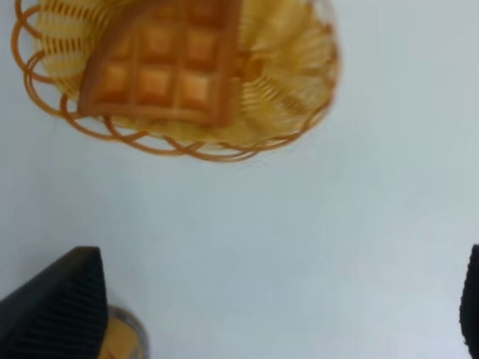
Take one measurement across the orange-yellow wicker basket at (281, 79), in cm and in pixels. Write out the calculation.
True size ≈ 20.1 cm
Edge pixels: (14, 56), (338, 56)
Size in the image = 338 - 14 = 324 px
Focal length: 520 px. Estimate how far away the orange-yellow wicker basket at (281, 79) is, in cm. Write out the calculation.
Distance from the camera = focal length × true size / size in the image = 520 × 20.1 / 324 = 32.3 cm
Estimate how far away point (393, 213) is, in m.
0.340
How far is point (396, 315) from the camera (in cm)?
34.7
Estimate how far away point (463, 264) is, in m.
0.344
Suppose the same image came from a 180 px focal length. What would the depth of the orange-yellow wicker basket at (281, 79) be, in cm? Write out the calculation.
Distance from the camera = focal length × true size / size in the image = 180 × 20.1 / 324 = 11.2 cm
